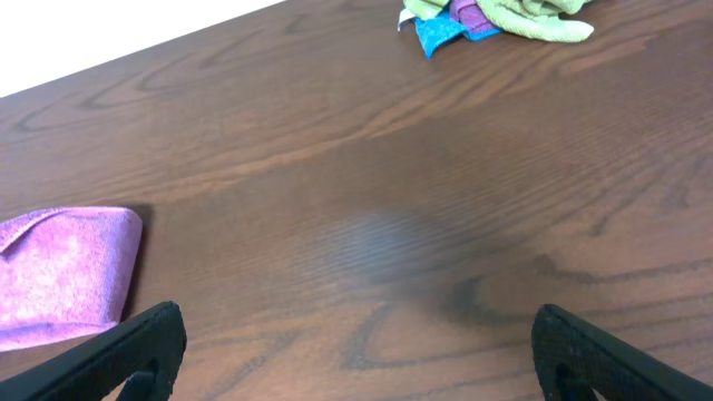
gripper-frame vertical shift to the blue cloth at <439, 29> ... 7.7 cm up
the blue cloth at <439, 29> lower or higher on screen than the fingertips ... higher
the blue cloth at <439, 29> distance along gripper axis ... 42.0 cm
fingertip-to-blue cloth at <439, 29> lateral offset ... 10.3 cm right
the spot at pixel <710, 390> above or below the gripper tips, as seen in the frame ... below
